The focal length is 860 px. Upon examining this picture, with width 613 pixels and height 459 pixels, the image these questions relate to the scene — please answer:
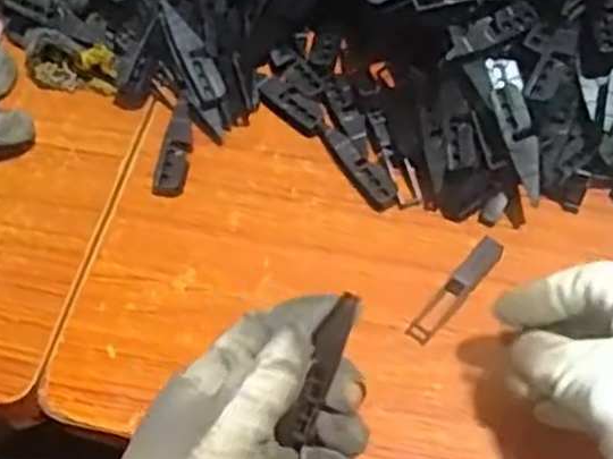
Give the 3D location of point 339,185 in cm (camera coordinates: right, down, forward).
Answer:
(2.0, -2.6, 49.9)

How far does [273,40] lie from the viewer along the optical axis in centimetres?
53.3

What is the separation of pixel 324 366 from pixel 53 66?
0.28 m

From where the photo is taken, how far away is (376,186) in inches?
19.03

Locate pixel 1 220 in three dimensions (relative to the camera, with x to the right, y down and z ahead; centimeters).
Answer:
(-17.7, -0.5, 50.4)

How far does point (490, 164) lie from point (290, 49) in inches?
5.98

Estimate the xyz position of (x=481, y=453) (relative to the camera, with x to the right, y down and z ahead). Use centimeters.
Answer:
(8.6, 11.0, 41.8)

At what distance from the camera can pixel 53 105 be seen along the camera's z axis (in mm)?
541

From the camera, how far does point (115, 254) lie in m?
0.48

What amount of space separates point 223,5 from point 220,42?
2.2 centimetres

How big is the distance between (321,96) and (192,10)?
9.6 cm

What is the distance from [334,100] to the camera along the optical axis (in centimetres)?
51.5

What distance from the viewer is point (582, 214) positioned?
0.48m

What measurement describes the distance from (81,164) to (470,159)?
0.23 metres

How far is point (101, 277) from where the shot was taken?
1.563 ft

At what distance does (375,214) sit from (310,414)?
0.15m

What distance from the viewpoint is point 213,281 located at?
475 mm

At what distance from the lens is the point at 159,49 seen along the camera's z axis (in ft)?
1.71
